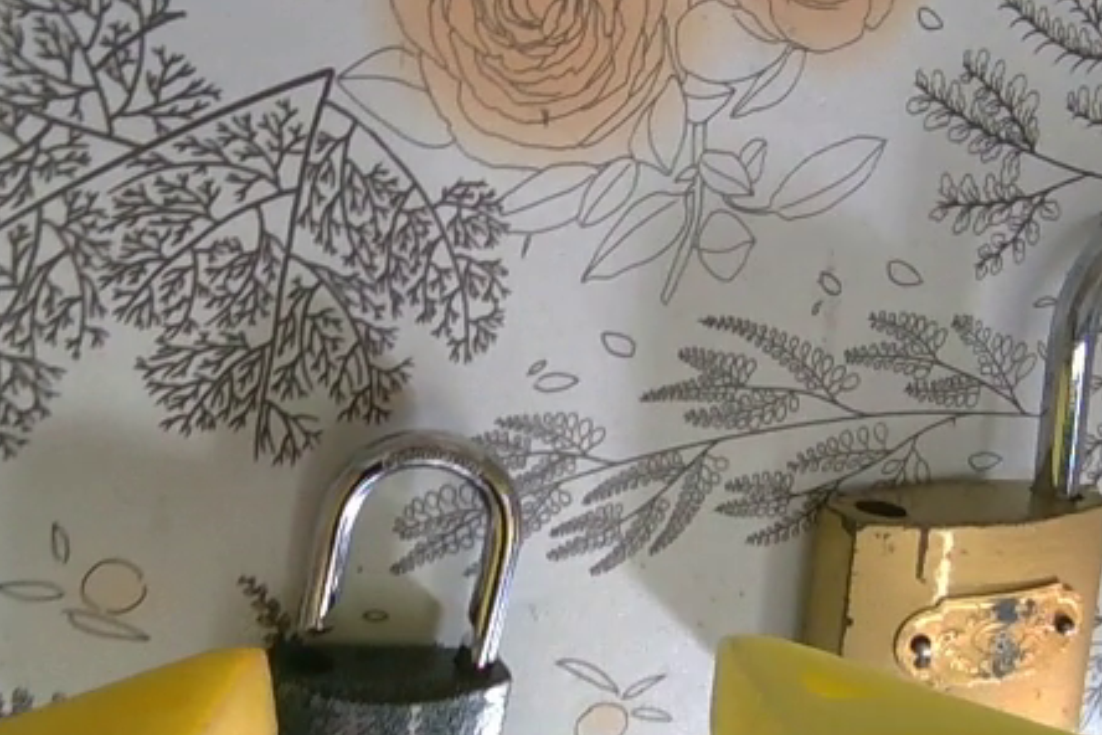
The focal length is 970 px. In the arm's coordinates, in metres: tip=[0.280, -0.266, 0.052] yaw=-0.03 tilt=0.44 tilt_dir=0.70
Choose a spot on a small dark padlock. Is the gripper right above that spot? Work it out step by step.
Small dark padlock: pixel (388, 731)
Going straight down, the gripper lands at: (400, 552)
Error right in the picture ≈ -0.006 m
Error up in the picture ≈ -0.016 m
Picture right, in the arm's axes = (cos(yaw), sin(yaw)) = (cos(-0.03), sin(-0.03)) = (1.000, -0.030)
Picture up, in the arm's axes = (-sin(yaw), cos(yaw)) = (0.030, 1.000)
Move = error right × picture right + error up × picture up = -0.006 × (1.000, -0.030) + (-0.016) × (0.030, 1.000) = (-0.006, -0.016) m
Target = tip + move = (0.280, -0.266) + (-0.006, -0.016) = (0.274, -0.282) m
Length of the move = √((-0.006)² + (-0.016)²) = 0.017 m
Lined up (within 0.02 m)? 0.017 < 0.02, so yes
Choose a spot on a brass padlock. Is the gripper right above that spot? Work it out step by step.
Brass padlock: pixel (956, 584)
Going straight down, the gripper lands at: (400, 552)
Error right in the picture ≈ 0.078 m
Error up in the picture ≈ -0.010 m
Picture right, in the arm's axes = (cos(yaw), sin(yaw)) = (cos(-0.03), sin(-0.03)) = (1.000, -0.030)
Picture up, in the arm's axes = (-sin(yaw), cos(yaw)) = (0.030, 1.000)
Move = error right × picture right + error up × picture up = 0.078 × (1.000, -0.030) + (-0.010) × (0.030, 1.000) = (0.078, -0.012) m
Target = tip + move = (0.280, -0.266) + (0.078, -0.012) = (0.358, -0.278) m
Length of the move = √(0.078² + (-0.012)²) = 0.079 m
Lined up (within 0.02 m)? 0.079 ≥ 0.02, so no
